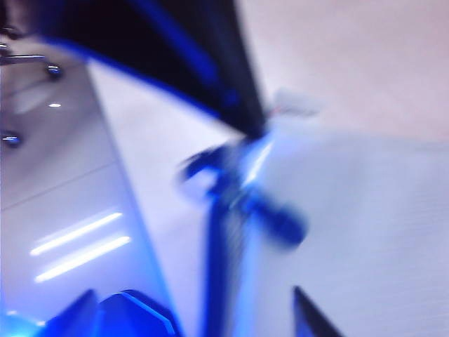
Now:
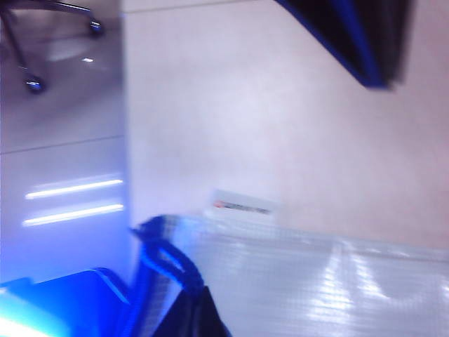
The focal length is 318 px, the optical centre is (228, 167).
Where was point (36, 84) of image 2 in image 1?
[13, 138]
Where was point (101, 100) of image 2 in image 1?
[78, 137]
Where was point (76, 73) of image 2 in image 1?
[47, 119]
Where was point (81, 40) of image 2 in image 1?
[43, 86]
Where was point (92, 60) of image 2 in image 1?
[60, 105]
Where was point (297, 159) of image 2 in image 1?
hidden
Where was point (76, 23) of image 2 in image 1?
[33, 71]
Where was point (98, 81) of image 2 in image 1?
[71, 121]
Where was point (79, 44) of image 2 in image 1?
[43, 90]
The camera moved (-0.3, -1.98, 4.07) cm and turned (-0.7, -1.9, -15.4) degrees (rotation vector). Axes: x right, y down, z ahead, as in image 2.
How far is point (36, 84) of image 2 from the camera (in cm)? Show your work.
Same point in image 1: (13, 138)
Lens distortion: small
With the camera's turn undone = (13, 138) rotated by (0.7, 1.9, 15.4) degrees = (43, 81)
Disparity in x = 43 - 36 = 7 px, too small to triangulate
Depth: about 130.4 cm
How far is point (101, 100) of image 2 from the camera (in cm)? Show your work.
Same point in image 1: (78, 137)
Lens distortion: small
With the camera's turn undone = (78, 137) rotated by (0.7, 1.9, 15.4) degrees = (104, 97)
Disparity in x = 104 - 101 = 3 px, too small to triangulate
Depth: about 128.9 cm
